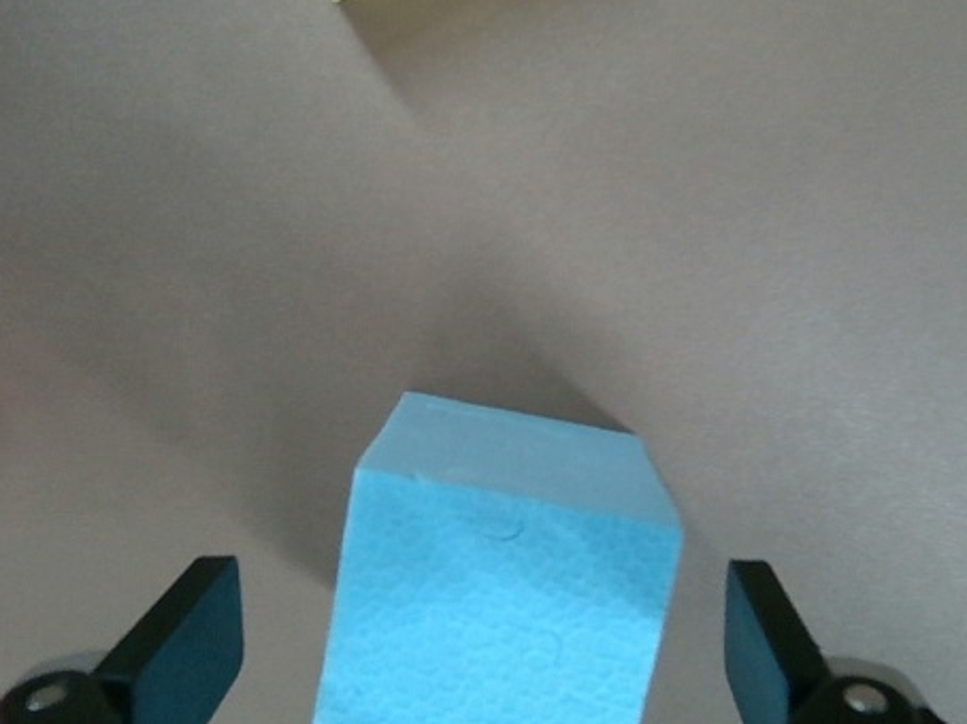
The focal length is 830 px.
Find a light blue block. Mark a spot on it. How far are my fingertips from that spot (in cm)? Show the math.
Where the fingertips would meet: pixel (483, 606), depth ~ 16.4 cm
Light blue block: pixel (512, 561), depth ~ 14.5 cm
Forward = object depth - fingertip depth = 14.5 - 16.4 = -1.9 cm
Right of the fingertips ~ 0.6 cm
Down from the fingertips ~ -1.5 cm
Straight-line distance = sqrt(forward**2 + right**2 + down**2) = sqrt((-1.9)**2 + 0.6**2 + (-1.5)**2) = 2.5 cm
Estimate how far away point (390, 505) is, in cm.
14.3
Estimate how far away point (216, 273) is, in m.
0.201
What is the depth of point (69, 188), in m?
0.198
